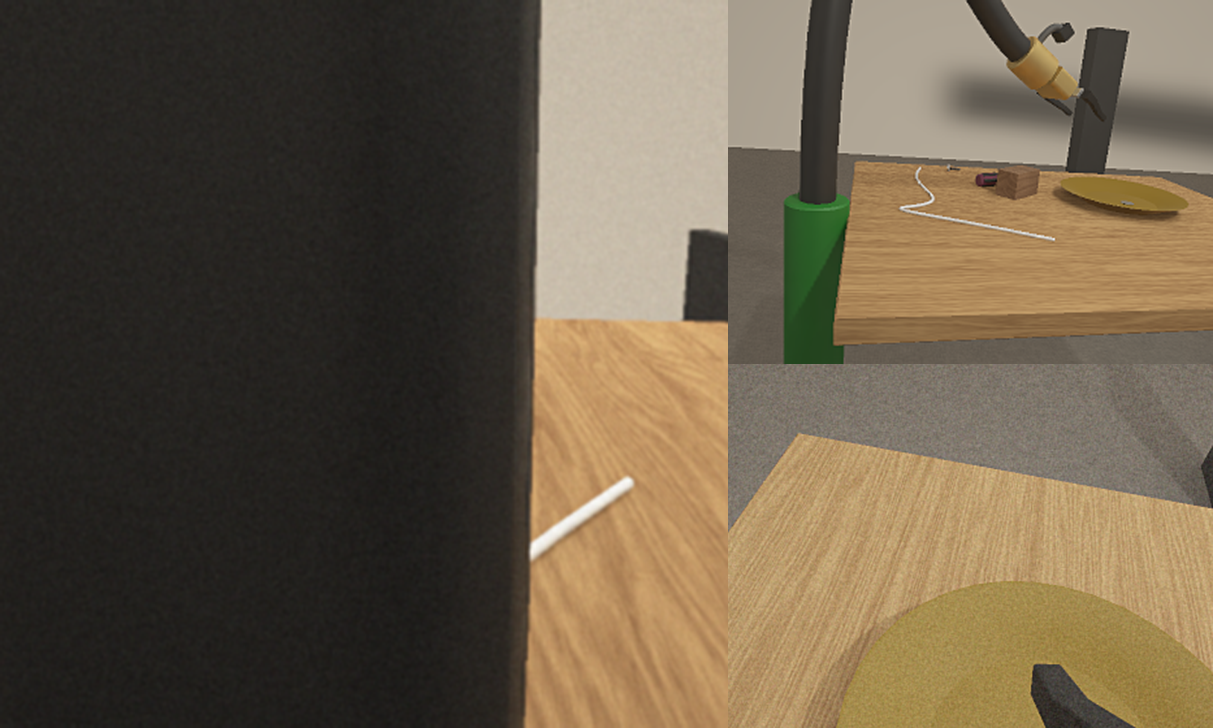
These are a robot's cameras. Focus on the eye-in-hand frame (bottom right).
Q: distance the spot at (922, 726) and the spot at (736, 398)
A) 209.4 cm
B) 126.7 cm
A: A
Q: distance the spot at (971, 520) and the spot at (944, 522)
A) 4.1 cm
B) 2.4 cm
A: B
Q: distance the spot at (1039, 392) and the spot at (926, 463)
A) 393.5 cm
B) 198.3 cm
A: B
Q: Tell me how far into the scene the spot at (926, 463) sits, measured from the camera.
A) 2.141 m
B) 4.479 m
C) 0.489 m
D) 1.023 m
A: C
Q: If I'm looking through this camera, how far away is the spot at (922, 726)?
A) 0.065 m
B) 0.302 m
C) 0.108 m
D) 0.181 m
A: B
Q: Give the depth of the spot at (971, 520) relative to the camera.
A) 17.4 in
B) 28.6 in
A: A
